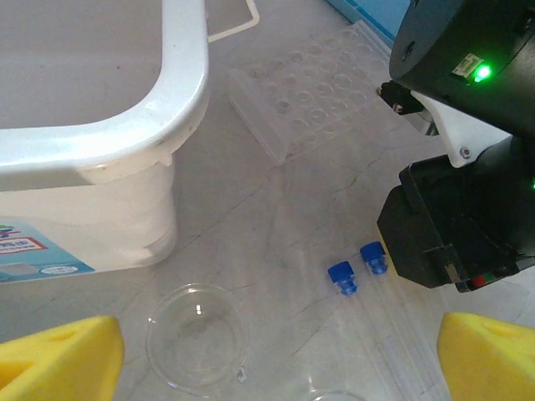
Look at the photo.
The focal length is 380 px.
From the camera's view, which side of the blue lid at pixel (373, 251) faces away from the sticker at pixel (13, 252), right or left, so a sideways reach there won't hit the sticker at pixel (13, 252)?
right

Dragging the blue lid at pixel (373, 251) to the right in the image: away from the centre or toward the centre?
away from the centre

Because of the plastic box at pixel (90, 48), which side of the frame is the safe lane, left or right?
right

Which way should the plastic box at pixel (90, 48) slide to reach the farther side edge of the photo, right or left?
right

Which of the blue lid at pixel (373, 251) or the sticker at pixel (13, 252) would a ball rolled straight from the camera at constant speed hit first, if aimed at each in turn?
the sticker

